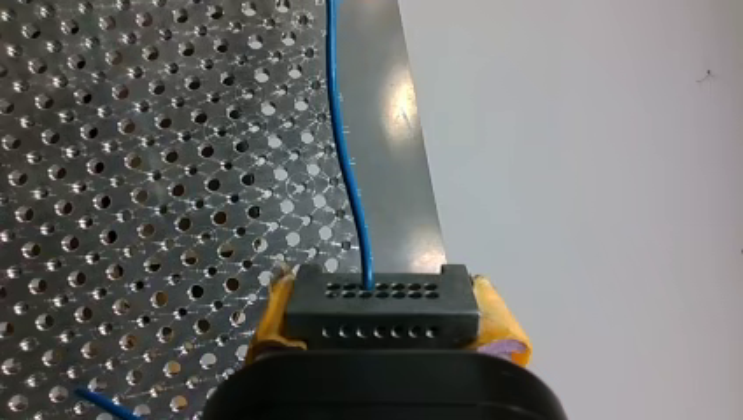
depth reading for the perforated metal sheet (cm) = 30
